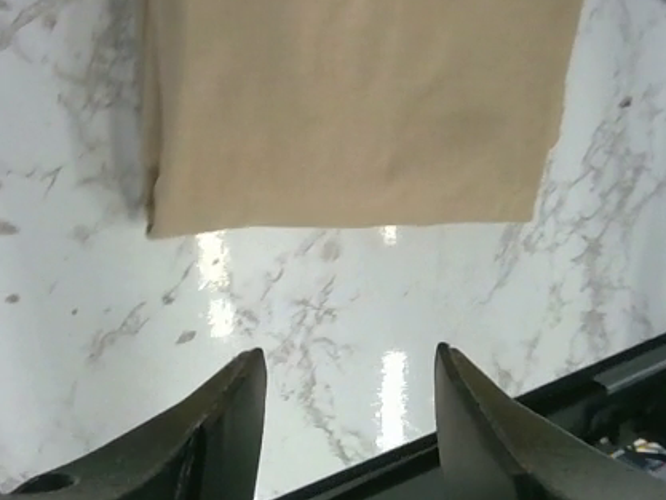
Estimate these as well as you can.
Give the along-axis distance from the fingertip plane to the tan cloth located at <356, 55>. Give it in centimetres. 19
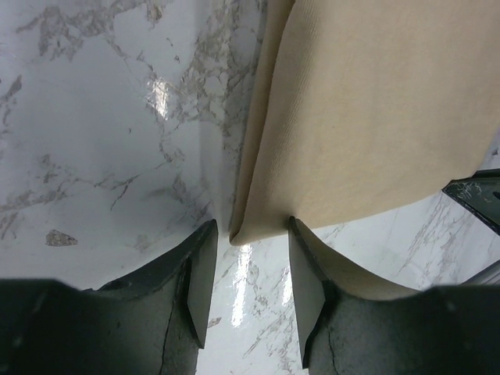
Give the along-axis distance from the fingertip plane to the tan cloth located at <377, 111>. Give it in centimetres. 6
